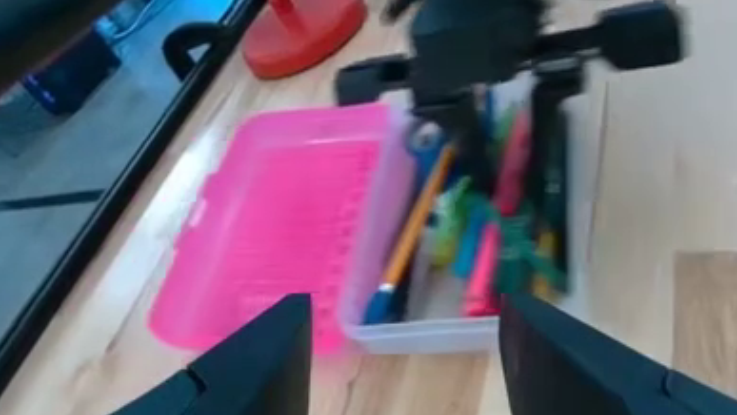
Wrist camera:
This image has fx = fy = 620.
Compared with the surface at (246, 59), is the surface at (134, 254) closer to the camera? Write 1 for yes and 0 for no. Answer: 1
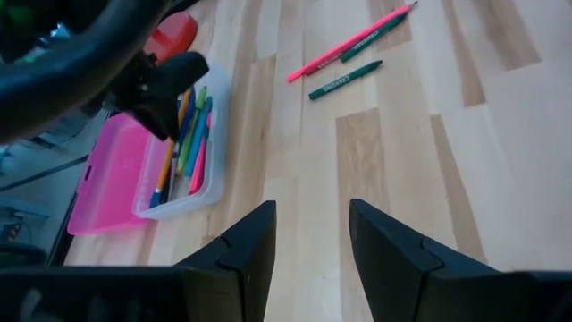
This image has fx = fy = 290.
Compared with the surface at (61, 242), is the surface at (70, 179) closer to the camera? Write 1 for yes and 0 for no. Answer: 0
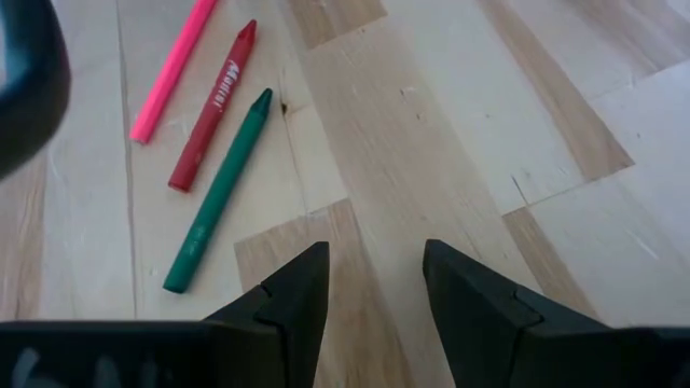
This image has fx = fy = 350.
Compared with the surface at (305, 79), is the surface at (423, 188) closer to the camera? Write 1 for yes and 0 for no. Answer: 1
